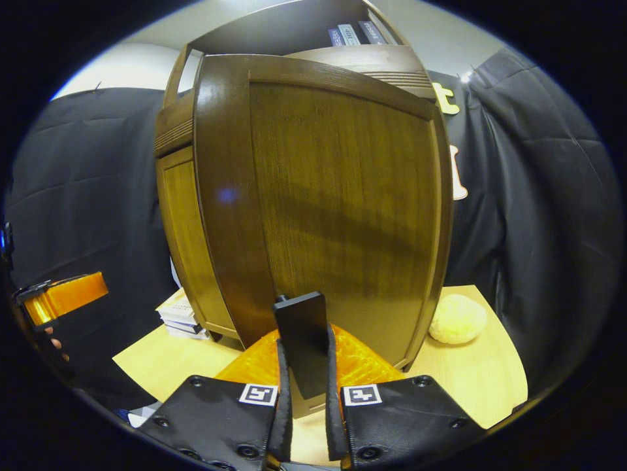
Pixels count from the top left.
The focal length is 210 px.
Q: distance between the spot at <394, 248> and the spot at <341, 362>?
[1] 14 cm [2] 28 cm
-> [1]
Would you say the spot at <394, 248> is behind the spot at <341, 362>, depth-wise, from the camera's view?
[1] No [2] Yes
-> [2]
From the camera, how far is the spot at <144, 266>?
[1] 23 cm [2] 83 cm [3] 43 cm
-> [2]
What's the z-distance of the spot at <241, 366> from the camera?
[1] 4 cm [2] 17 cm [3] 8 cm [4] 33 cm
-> [3]
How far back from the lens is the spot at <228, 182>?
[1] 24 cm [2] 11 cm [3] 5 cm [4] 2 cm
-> [2]
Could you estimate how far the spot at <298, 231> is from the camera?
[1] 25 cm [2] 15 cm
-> [2]
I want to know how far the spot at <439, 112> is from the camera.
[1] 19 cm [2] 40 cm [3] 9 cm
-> [1]
